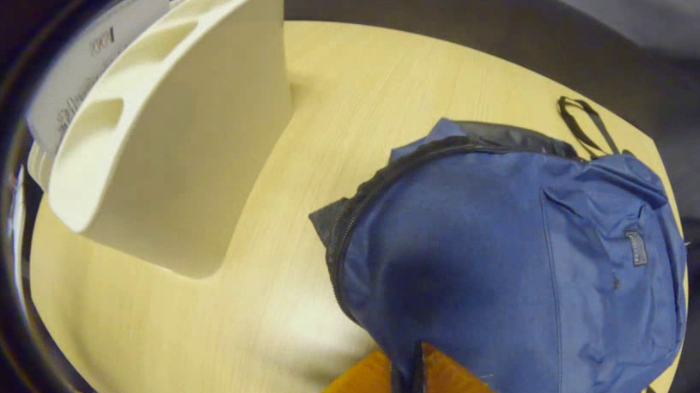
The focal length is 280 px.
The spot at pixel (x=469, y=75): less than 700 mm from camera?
Yes.
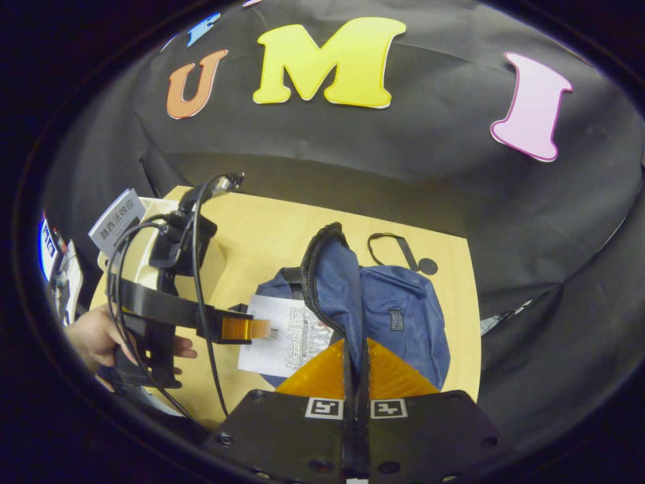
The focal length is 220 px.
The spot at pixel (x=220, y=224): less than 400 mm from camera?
No.
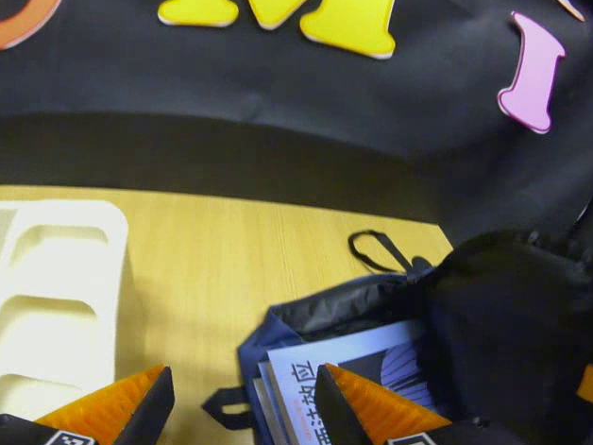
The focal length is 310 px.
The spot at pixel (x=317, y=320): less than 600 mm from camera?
Yes.
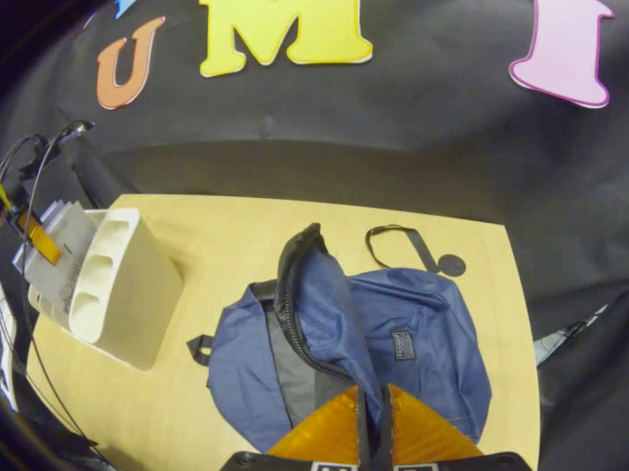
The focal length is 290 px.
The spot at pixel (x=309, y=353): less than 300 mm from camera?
Yes.
